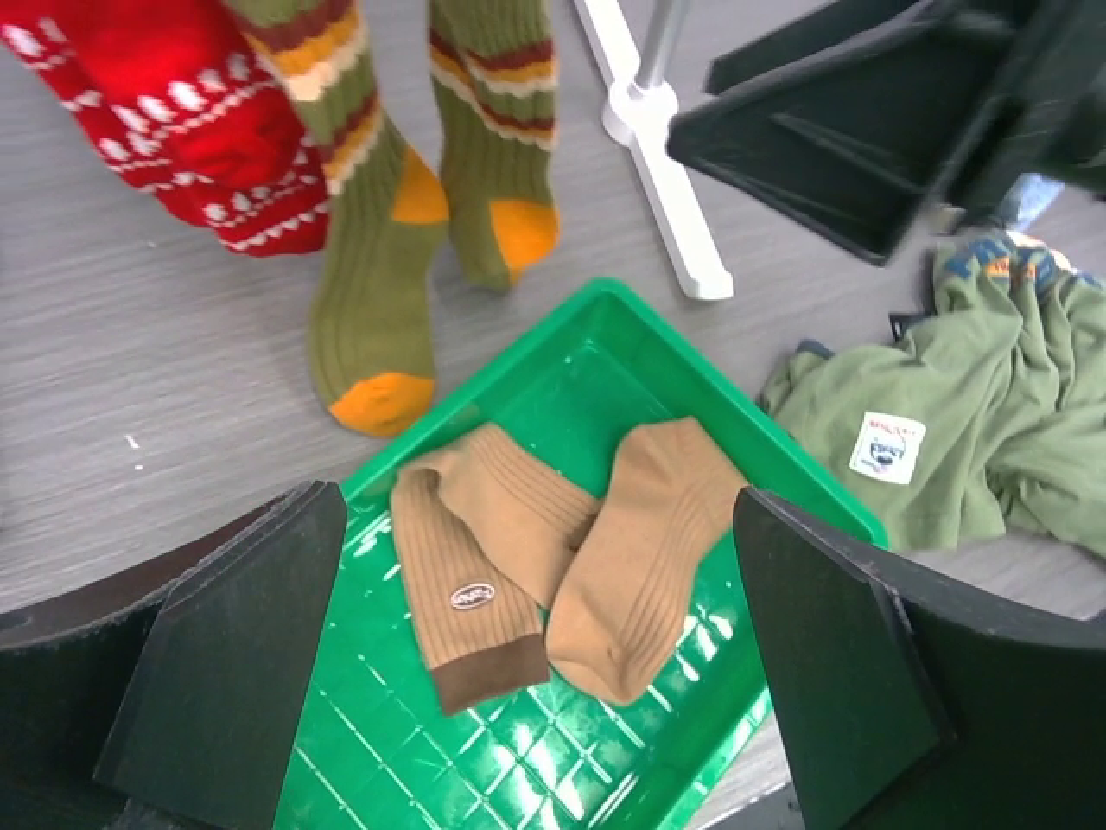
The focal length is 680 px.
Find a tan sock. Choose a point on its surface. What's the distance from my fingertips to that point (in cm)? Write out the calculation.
Where the fingertips would meet: at (539, 502), depth ≈ 14.9 cm
Tan sock: at (619, 606), depth ≈ 39.9 cm
Ahead = object depth - fingertip depth = 39.9 - 14.9 = 25.0 cm
Right of the fingertips ≈ 4.1 cm
Down from the fingertips ≈ 9.2 cm
Distance = √(ahead² + right² + down²) = √(25.0² + 4.1² + 9.2²) = 27.0 cm
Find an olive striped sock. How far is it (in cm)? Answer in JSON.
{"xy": [493, 61], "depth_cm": 25.4}
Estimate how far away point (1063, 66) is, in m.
0.166
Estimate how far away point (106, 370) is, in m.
0.428
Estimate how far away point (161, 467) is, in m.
0.411
